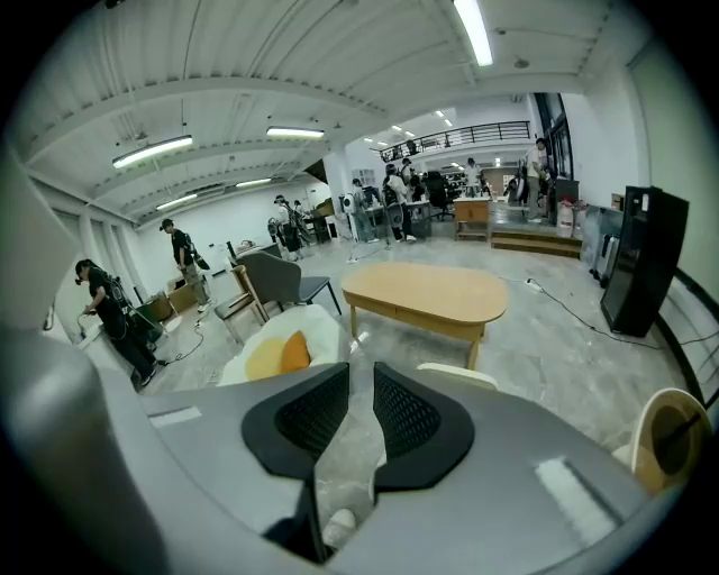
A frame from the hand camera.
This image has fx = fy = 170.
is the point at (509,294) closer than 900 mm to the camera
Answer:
Nope.
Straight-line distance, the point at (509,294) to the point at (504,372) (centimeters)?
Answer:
86.5 cm or so.
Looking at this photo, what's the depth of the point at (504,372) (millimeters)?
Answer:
Estimated at 710 mm.
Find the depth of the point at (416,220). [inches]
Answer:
I'd estimate 130.7 in.
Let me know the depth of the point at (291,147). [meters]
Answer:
About 3.168 m from the camera.
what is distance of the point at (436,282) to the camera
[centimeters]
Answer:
89.6 cm, roughly.
